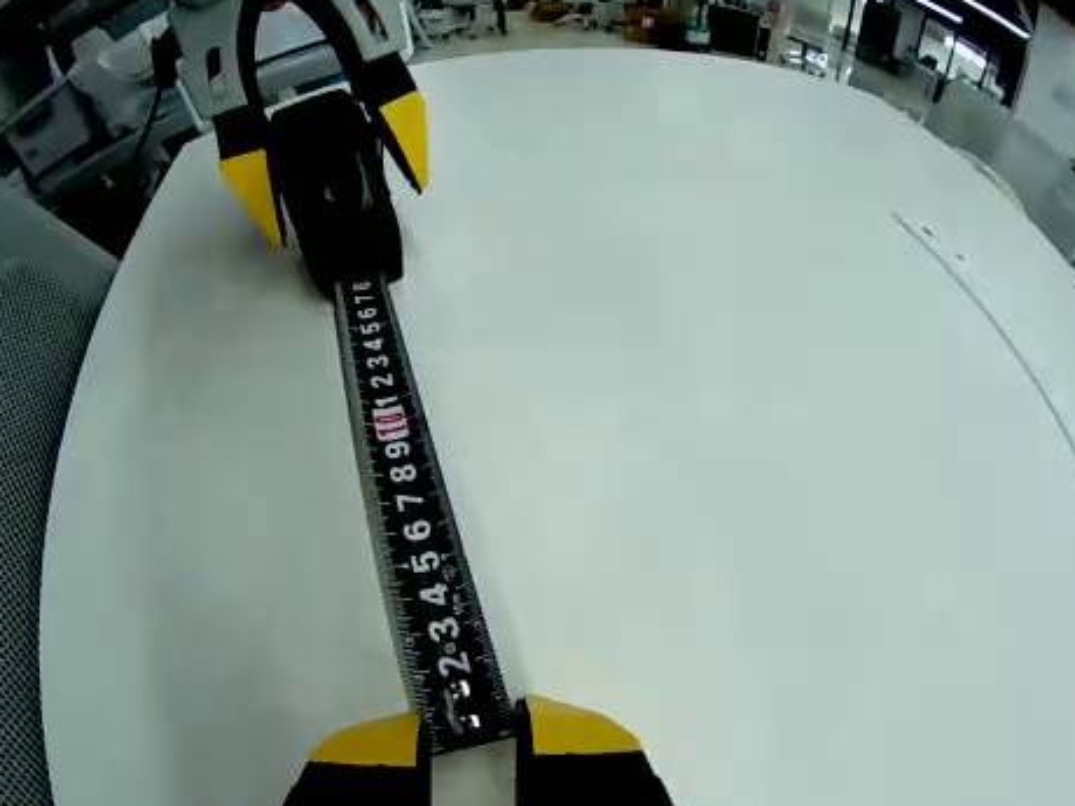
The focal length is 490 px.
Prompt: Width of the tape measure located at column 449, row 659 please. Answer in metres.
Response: 0.025 m

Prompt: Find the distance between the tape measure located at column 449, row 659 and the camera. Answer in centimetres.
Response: 12.3 cm

